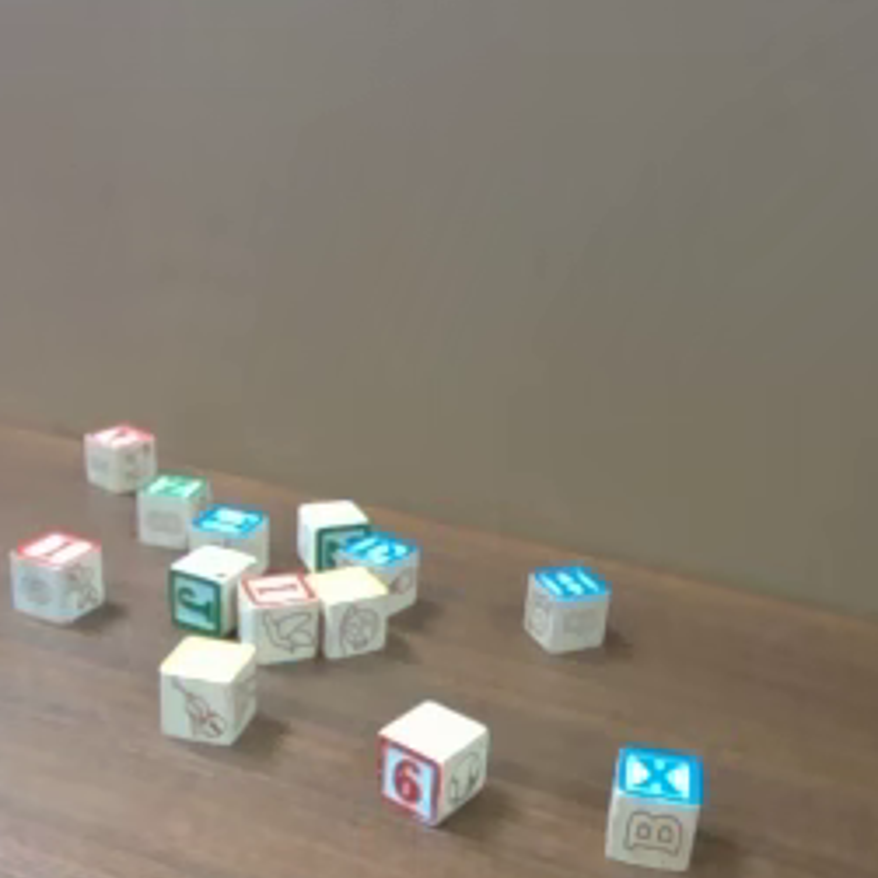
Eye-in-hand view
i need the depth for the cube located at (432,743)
0.412 meters
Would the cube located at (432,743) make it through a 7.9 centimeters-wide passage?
Yes
